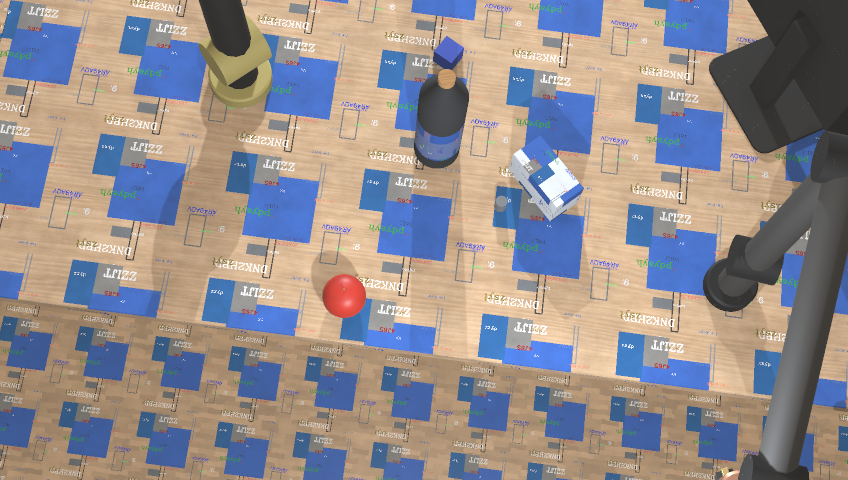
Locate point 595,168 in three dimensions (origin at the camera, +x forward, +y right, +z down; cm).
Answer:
(244.1, 33.0, -13.8)

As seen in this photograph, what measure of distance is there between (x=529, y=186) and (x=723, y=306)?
16.56 inches

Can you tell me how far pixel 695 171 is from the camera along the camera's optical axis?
2.45 metres

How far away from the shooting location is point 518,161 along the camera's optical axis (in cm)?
235.5

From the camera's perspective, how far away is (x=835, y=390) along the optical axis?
91.55 inches

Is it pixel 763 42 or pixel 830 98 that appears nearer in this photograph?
pixel 830 98

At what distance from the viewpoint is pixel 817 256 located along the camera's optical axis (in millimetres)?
1773

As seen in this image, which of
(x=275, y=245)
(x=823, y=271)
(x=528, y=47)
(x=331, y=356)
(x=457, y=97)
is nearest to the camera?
(x=823, y=271)

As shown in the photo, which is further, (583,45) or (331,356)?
(331,356)

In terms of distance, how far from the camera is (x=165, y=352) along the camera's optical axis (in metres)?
3.11

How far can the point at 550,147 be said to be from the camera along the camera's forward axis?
7.756 ft

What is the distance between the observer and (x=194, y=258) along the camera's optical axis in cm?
234.8

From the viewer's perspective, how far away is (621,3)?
2557 millimetres

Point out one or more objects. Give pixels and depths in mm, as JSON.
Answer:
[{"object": "monitor", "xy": [797, 56], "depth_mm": 2281}, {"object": "box", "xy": [545, 178], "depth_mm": 2343}]

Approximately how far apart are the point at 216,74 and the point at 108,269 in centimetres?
41.1

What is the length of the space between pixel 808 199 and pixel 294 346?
1565 mm

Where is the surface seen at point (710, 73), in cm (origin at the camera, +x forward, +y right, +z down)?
(251.3, 56.7, -33.0)

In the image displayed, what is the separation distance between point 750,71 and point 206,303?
1152 mm
